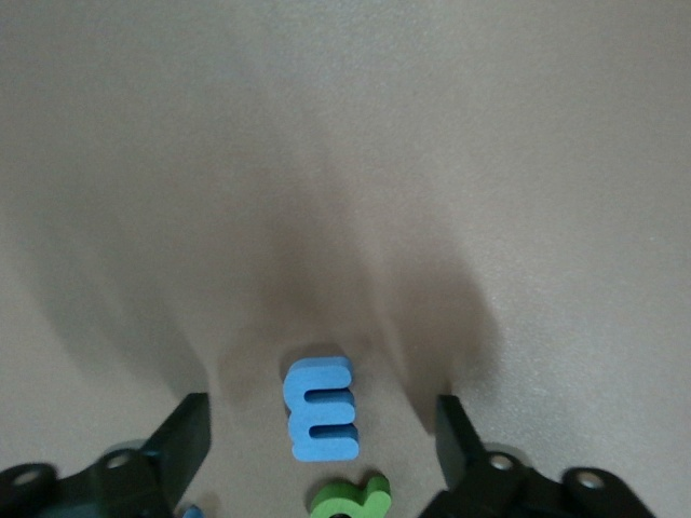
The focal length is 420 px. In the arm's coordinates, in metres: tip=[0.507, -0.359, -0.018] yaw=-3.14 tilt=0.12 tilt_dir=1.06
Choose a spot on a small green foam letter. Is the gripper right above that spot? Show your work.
Small green foam letter: pixel (352, 499)
Spot straight below the gripper: (322, 421)
Offset right in the picture ~ 0.012 m
Offset up in the picture ~ -0.021 m
Picture right, in the arm's axes = (cos(yaw), sin(yaw)) = (cos(-3.14), sin(-3.14)) = (-1.000, -0.002)
Picture up, in the arm's axes = (-sin(yaw), cos(yaw)) = (0.002, -1.000)
Move = offset right * picture right + offset up * picture up = 0.012 * (-1.000, -0.002) + (-0.021) * (0.002, -1.000) = (-0.012, 0.021) m
New position = tip + move = (0.507, -0.359) + (-0.012, 0.021) = (0.495, -0.338) m
Distance to move = sqrt((-0.012)**2 + 0.021**2) = 0.024 m
Lined up (within 0.02 m)? 0.024 >= 0.02, so no
